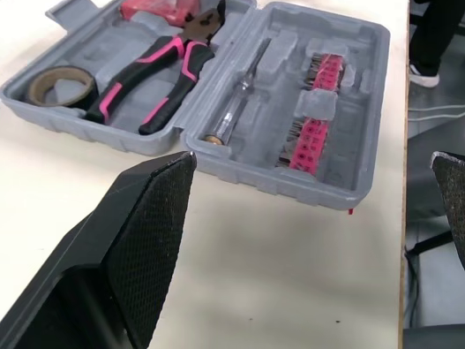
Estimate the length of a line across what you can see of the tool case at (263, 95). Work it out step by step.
Actual span ≈ 24.8 cm
Endpoints: (50, 48), (379, 121)
Span in pixels = sqrt((379 - 50)^2 + (121 - 48)^2) = 337 px
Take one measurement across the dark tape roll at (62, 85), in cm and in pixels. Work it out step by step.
Actual span ≈ 4.3 cm
Endpoints: (30, 84), (96, 88)
Span in pixels = sqrt((96 - 30)^2 + (88 - 84)^2) = 66 px
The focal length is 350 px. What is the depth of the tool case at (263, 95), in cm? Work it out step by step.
Depth = focal length * actual span / span in pixels = 350 * 24.8 / 337 = 25.8 cm
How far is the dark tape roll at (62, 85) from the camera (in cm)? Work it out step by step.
Depth = focal length * actual span / span in pixels = 350 * 4.3 / 66 = 22.8 cm
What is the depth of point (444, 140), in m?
0.41
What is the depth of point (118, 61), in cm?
26.5
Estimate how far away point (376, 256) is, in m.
0.19
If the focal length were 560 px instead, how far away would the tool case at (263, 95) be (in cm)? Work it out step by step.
Depth = focal length * actual span / span in pixels = 560 * 24.8 / 337 = 41.2 cm
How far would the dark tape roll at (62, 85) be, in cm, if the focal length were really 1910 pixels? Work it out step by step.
Depth = focal length * actual span / span in pixels = 1910 * 4.3 / 66 = 124.4 cm
